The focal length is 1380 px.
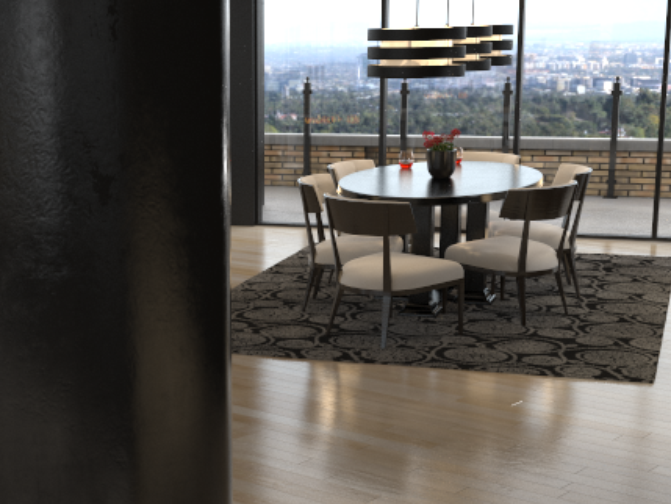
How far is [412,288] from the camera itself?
7506 mm

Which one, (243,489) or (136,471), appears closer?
(136,471)

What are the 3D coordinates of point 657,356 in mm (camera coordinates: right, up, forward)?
(1658, -549, 7370)

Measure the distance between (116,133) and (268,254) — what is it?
26.4 feet

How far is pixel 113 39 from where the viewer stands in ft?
8.30

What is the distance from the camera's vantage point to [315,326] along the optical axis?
26.2ft

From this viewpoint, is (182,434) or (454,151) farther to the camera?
(454,151)

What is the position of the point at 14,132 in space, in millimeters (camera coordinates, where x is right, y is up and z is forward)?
(-583, 219, 2495)

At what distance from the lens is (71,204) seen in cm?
254

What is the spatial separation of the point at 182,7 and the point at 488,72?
9020 millimetres

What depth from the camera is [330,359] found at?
285 inches

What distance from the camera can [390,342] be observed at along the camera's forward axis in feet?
25.0

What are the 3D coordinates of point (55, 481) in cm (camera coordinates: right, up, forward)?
(-54, -44, 261)

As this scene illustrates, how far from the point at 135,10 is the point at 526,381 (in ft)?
15.2

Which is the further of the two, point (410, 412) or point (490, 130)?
point (490, 130)

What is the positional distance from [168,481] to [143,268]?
44cm

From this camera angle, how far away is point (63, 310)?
2568 millimetres

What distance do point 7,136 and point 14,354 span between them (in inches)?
16.0

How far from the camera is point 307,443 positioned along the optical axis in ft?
19.0

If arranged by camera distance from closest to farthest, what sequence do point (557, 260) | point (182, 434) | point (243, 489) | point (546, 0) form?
point (182, 434) < point (243, 489) < point (557, 260) < point (546, 0)

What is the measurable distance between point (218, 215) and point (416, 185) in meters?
5.65

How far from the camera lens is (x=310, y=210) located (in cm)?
825

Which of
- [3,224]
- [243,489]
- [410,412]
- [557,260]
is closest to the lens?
[3,224]
